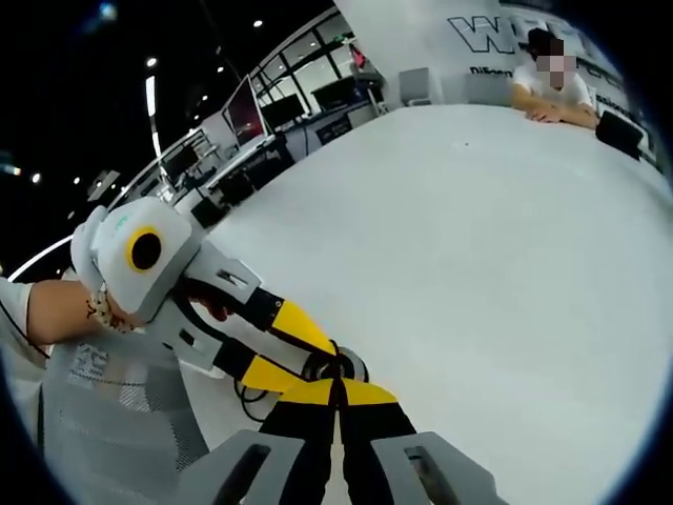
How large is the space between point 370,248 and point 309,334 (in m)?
0.124

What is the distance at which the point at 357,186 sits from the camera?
13.55 inches

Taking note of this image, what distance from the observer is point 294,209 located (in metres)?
0.373

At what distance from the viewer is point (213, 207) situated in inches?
126.65

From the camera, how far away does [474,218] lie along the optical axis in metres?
0.200

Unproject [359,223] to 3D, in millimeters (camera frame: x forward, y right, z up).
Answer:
(269, 25, 56)

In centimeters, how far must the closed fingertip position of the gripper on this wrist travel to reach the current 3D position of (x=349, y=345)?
3.7

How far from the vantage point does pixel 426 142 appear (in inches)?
15.63

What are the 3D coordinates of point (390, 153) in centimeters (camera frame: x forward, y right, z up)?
(41.1, 10.9, 24.4)

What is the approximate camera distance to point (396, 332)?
155 mm

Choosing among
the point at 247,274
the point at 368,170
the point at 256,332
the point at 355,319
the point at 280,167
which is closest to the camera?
the point at 247,274

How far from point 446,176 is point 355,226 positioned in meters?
0.160

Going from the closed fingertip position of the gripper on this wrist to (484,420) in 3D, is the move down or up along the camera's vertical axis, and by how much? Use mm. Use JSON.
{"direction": "down", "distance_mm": 28}

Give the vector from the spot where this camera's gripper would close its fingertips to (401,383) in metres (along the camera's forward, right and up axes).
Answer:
(0.003, 0.037, -0.013)

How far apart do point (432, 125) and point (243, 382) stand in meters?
0.677

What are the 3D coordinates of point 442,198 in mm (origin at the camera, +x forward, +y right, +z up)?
(243, 128, 88)

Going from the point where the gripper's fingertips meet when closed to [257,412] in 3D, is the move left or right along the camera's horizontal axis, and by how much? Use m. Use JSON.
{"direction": "left", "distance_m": 0.071}

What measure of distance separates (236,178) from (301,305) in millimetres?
3753

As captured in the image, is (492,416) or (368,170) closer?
(492,416)

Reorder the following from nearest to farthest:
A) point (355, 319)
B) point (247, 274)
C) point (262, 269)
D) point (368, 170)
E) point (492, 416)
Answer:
point (492, 416) < point (247, 274) < point (355, 319) < point (262, 269) < point (368, 170)

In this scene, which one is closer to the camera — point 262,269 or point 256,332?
point 256,332

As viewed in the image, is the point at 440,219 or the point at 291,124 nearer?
the point at 440,219

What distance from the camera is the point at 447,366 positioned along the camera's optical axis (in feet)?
0.403

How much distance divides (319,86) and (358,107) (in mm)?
1733

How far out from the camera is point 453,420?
0.319ft

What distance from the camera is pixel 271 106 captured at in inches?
79.29

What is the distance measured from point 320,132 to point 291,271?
80.45 inches
